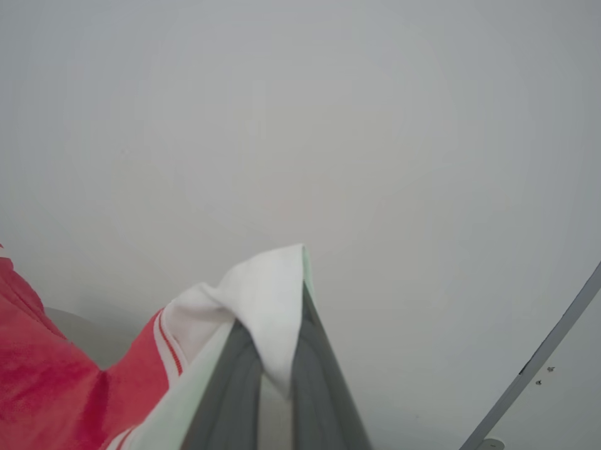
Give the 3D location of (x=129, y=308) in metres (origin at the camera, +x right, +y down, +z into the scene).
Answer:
(-0.400, 0.196, 0.686)

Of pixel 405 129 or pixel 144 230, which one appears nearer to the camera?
pixel 405 129

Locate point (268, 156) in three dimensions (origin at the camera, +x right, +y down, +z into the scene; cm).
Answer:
(-5.2, -11.1, 49.8)

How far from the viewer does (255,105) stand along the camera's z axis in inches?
18.62

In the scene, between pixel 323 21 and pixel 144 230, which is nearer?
pixel 323 21

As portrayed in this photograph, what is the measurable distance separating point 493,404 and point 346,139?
0.561 m

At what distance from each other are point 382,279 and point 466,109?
0.283m

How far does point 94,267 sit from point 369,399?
26.12 inches

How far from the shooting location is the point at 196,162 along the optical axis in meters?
0.525

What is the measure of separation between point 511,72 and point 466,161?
11.8 centimetres

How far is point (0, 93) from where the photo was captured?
53.8 cm

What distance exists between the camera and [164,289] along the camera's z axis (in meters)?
0.645

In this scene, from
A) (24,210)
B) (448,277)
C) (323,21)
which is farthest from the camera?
(24,210)

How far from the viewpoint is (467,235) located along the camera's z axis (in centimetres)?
48.7

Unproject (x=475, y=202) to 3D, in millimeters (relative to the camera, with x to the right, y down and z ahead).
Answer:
(251, -33, 468)

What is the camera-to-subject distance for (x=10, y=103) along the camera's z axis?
21.37 inches

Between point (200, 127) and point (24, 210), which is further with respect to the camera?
point (24, 210)

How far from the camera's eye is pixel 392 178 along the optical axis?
0.477 meters

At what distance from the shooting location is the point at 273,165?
1.647ft

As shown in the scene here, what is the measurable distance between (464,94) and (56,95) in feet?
2.223

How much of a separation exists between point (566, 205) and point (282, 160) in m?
0.405

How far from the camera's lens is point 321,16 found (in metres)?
0.409

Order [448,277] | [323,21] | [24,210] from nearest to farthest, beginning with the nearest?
[323,21], [448,277], [24,210]
